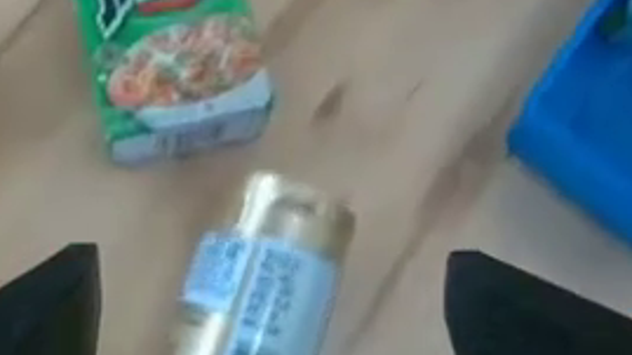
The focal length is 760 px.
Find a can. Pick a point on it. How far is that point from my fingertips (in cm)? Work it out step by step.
Where the fingertips would meet: at (277, 278), depth ≈ 11.0 cm
Can: at (250, 320), depth ≈ 27.9 cm
Forward = object depth - fingertip depth = 27.9 - 11.0 = 16.9 cm
Right of the fingertips ≈ 0.6 cm
Down from the fingertips ≈ 4.5 cm
Straight-line distance = √(forward² + right² + down²) = √(16.9² + 0.6² + 4.5²) = 17.5 cm
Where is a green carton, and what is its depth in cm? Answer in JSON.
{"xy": [160, 12], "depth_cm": 32.8}
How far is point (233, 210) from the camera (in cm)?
30.5
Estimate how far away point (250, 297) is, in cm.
28.2
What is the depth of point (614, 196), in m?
0.317
